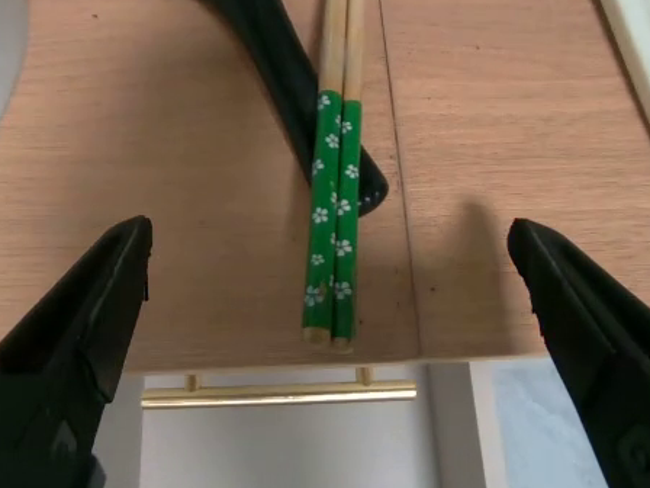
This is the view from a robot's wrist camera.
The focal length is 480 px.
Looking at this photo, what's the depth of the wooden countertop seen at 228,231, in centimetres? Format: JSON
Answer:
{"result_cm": 16.6}
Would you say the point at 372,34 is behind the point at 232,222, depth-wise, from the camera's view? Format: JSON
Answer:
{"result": true}
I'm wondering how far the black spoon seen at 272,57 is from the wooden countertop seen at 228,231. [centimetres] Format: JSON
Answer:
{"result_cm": 6.6}
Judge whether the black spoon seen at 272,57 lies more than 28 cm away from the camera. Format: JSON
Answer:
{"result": false}
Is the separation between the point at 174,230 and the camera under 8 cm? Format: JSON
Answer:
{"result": false}
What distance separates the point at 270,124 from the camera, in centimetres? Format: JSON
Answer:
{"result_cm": 18.3}
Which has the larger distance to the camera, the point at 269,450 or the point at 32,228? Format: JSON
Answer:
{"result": "point at 269,450"}
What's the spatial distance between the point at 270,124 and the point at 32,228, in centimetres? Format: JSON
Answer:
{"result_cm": 9.4}
